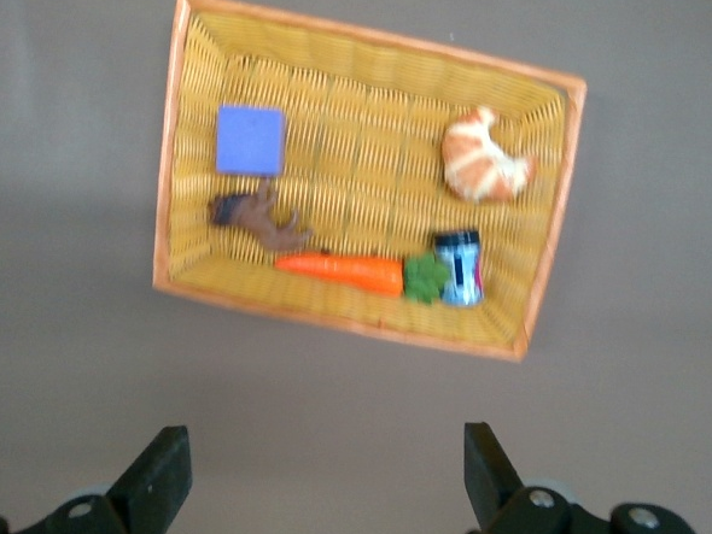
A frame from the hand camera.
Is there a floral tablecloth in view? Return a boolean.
false
Find the yellow tray. Give the pixel, then the depth in m.
(369,41), 0.43 meters
is the camera less than 0.3 meters away from pixel (156,410)
Return a boolean.
false
